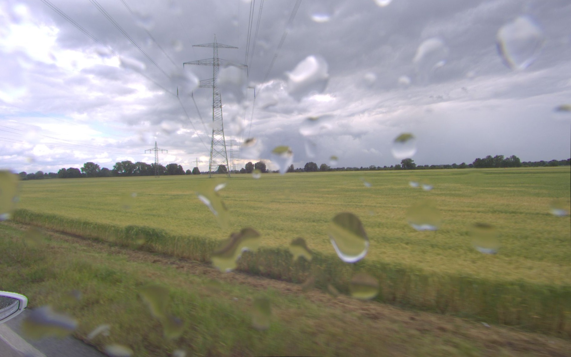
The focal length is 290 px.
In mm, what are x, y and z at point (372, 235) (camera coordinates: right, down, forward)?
(2700, 1550, 9113)

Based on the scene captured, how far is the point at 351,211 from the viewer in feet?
51.7

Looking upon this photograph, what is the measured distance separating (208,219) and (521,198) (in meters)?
22.8

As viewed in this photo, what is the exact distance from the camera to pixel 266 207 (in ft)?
56.9

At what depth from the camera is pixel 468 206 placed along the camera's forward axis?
17272 millimetres

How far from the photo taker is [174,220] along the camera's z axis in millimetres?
12759

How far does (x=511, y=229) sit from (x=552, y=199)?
15158mm

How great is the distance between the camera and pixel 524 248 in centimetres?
746

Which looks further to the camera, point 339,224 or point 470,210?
point 470,210

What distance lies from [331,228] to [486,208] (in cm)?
1072

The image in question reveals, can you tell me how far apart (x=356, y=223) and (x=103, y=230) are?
968 centimetres

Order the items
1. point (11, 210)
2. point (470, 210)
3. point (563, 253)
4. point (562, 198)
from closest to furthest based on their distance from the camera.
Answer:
1. point (563, 253)
2. point (470, 210)
3. point (11, 210)
4. point (562, 198)

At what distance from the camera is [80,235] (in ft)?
38.4

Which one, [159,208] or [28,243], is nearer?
[28,243]

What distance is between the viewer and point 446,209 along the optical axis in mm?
16181

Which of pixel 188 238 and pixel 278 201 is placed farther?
pixel 278 201

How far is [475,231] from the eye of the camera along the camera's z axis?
9.60m

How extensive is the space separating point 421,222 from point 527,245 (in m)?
4.31

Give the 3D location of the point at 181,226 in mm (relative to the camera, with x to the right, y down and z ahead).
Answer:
(-3873, 1520, 10884)

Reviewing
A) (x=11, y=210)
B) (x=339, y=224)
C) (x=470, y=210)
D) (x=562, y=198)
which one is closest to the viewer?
(x=339, y=224)

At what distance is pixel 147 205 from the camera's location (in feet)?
63.9

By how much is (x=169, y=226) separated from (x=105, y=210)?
330 inches

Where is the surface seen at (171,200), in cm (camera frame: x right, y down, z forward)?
(-980, 132, 2502)
